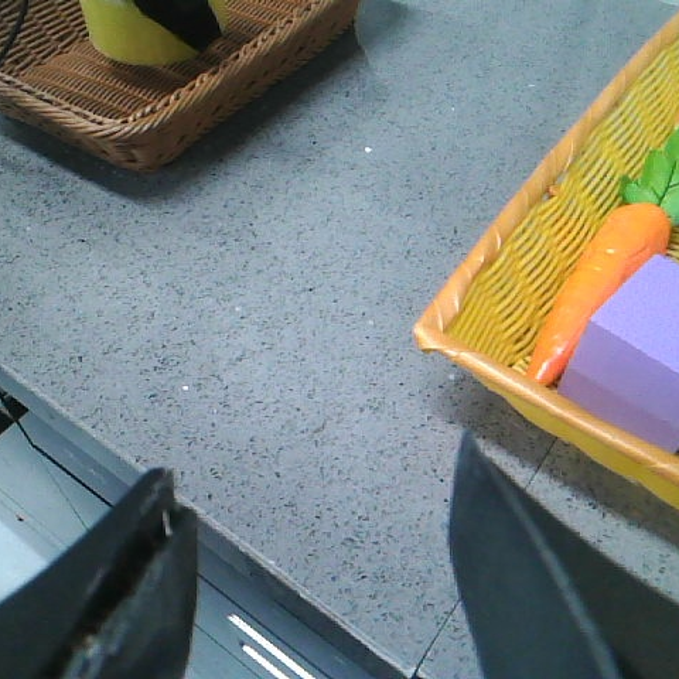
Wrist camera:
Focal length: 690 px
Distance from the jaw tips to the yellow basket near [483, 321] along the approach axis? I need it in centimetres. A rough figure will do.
23 cm.
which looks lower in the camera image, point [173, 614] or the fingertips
Point [173, 614].
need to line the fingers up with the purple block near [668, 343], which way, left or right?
Right.
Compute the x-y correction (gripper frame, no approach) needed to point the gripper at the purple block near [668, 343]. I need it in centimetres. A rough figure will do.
Right by 15 cm and down by 4 cm.
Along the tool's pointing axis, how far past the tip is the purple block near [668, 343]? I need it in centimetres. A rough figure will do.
18 cm.
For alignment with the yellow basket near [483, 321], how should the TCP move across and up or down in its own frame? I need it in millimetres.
Right by 84 mm and down by 50 mm.
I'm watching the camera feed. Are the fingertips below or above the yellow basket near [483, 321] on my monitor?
Below.
